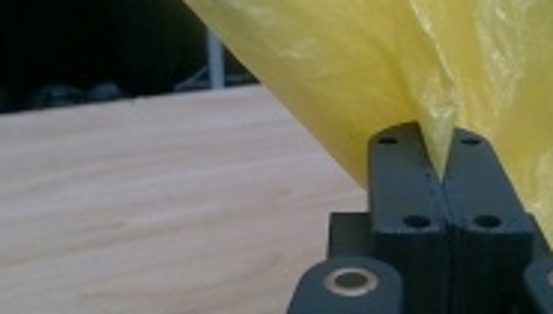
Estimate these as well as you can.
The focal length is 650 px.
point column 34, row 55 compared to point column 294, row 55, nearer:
point column 294, row 55
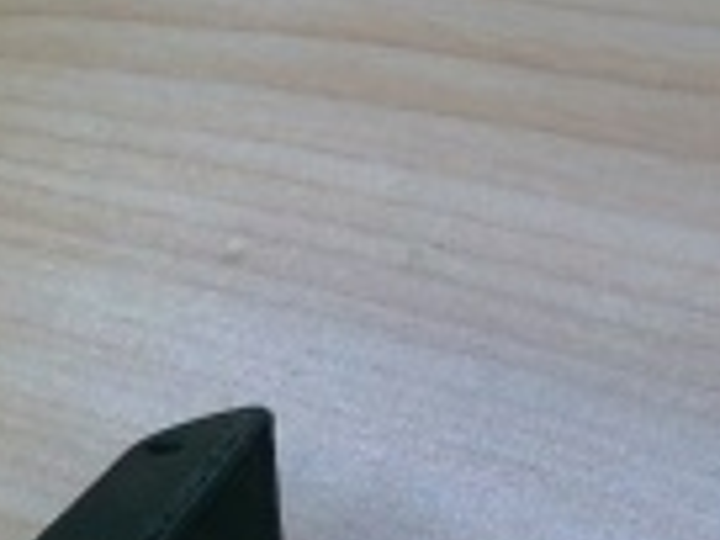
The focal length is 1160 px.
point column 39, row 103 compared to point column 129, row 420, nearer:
point column 129, row 420
